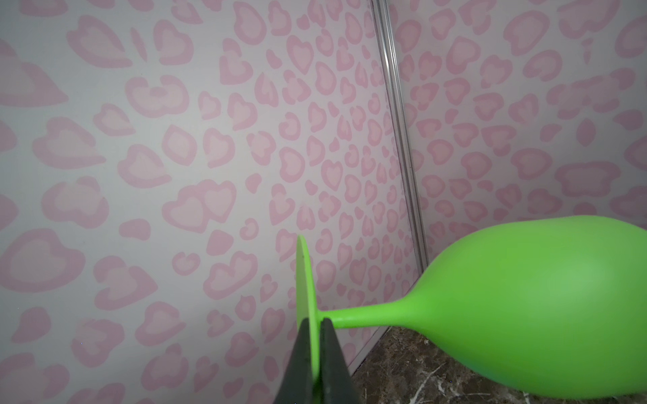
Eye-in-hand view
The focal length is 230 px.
**quick check: pixel (71,388) or pixel (578,122) closer to cam?**
pixel (71,388)

**Need depth of pixel (403,242) from the camera.**
0.770 m

**I want to know how far pixel (160,178) is from the camera.**
0.353 m

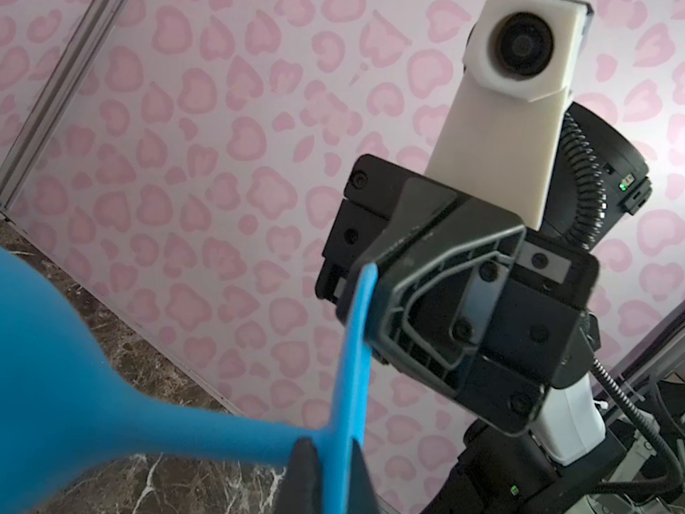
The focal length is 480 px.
**quick check: pixel (315,405) or pixel (566,51) closer to cam?**
pixel (566,51)

**Need depth of pixel (196,223) from the camera.**
0.838 m

**I want to know how far pixel (590,175) is from the camera.**
0.238 m

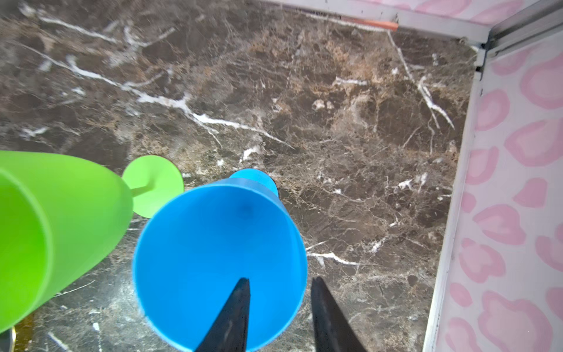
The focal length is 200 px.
**Need depth of pixel (384,62) from the camera.**
0.257 m

**I want to know how far pixel (453,142) is from the camera.**
0.276 m

